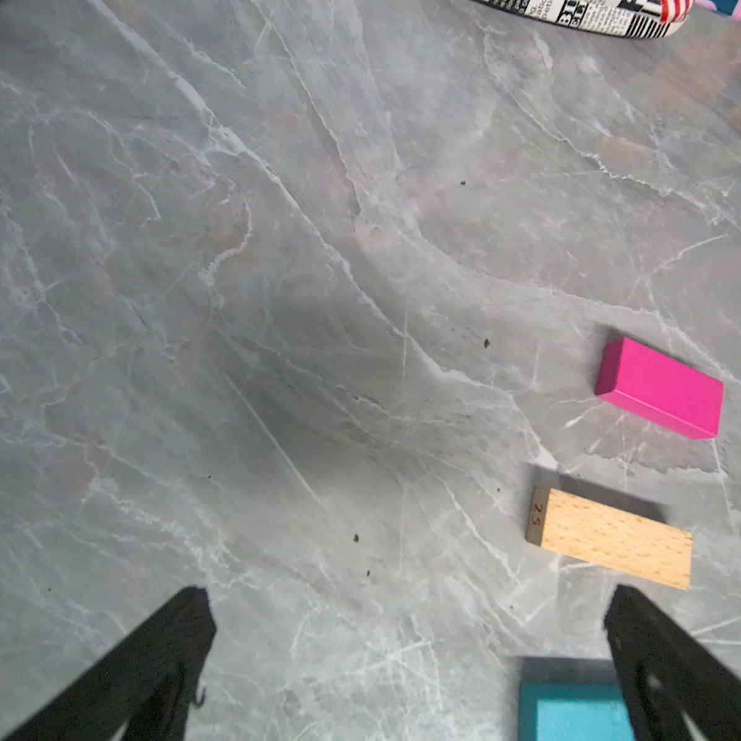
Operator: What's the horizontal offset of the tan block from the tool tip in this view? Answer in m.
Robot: 0.087 meters to the right
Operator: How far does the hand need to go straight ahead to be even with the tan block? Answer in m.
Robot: 0.072 meters
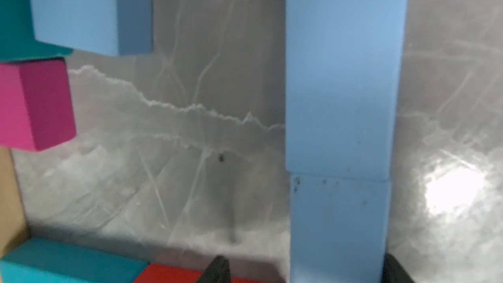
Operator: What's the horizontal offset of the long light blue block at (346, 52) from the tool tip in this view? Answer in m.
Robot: 0.009 meters to the right
